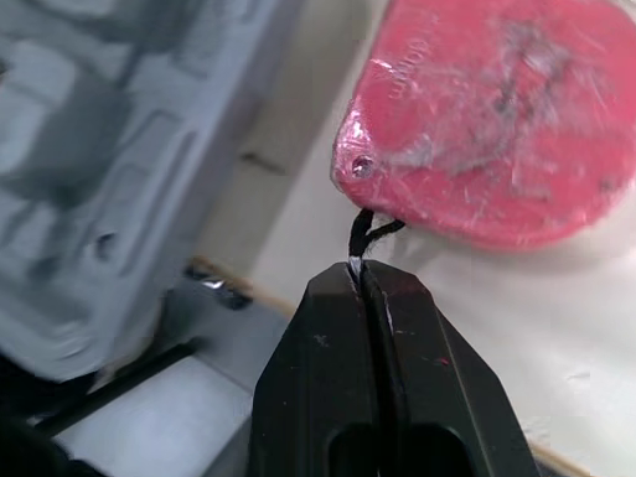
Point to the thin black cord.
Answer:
(370, 236)

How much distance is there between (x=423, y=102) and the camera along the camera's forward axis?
0.315ft

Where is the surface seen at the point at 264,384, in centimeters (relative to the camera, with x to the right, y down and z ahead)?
(-0.7, 2.0, 6.7)

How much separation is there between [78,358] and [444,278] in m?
0.08

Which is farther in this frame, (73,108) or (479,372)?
(73,108)

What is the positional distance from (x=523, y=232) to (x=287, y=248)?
0.05 metres

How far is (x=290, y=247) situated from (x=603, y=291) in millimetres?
68

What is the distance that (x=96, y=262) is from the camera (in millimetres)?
113

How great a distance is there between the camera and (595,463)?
0.10 meters

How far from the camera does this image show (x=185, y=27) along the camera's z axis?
0.376 ft

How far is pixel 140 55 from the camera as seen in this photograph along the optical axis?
0.12 m

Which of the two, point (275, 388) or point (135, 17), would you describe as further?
point (135, 17)

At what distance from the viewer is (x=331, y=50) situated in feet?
0.37

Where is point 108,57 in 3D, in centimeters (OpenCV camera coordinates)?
(-5.2, -4.5, 11.9)

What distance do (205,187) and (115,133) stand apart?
30 millimetres

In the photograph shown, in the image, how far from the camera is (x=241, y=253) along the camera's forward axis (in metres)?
0.11

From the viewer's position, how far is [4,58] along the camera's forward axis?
128 millimetres

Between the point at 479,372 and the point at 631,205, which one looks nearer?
the point at 479,372

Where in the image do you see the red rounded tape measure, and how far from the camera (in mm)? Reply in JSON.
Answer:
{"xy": [511, 128], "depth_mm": 93}
